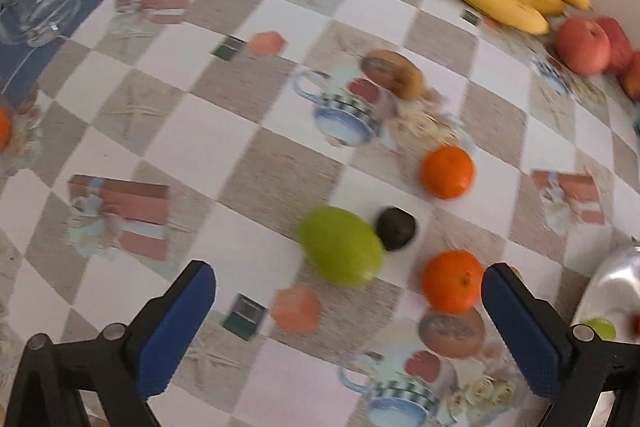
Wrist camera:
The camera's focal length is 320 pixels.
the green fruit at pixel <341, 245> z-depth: 16.4 centimeters
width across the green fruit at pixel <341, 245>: 4.9 centimeters
